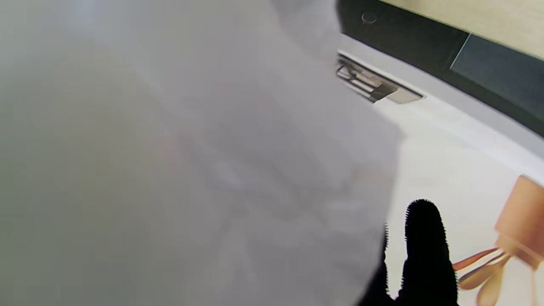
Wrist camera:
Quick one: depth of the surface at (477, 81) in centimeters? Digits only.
26.1

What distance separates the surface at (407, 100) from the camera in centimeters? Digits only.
26.0

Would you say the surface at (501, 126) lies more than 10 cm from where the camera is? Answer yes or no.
Yes

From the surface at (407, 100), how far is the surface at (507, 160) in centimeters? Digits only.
12.1

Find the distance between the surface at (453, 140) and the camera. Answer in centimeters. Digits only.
25.1

